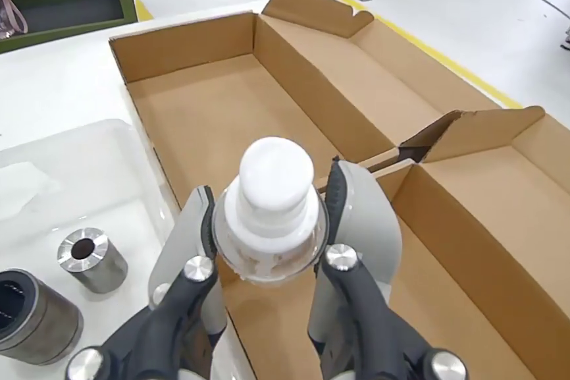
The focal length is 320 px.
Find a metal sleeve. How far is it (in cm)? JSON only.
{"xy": [22, 317], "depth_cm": 19.0}
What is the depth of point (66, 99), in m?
0.417
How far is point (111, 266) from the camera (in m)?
0.253
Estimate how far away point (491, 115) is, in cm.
31.2
